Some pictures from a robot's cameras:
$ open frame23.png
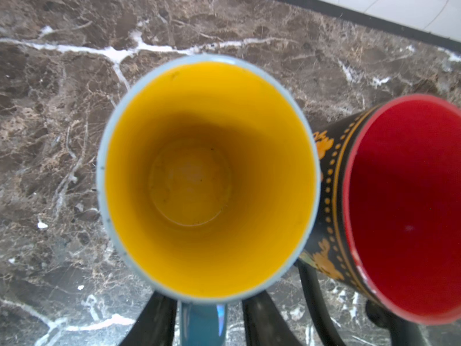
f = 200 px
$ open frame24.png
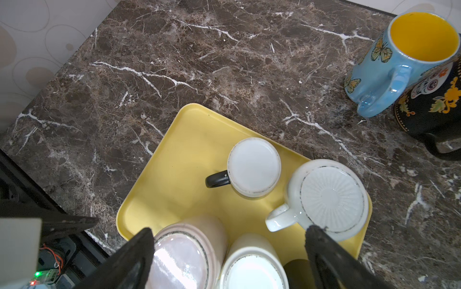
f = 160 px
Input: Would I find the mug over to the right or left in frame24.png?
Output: right
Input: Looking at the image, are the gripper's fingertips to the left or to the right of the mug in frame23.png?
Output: left
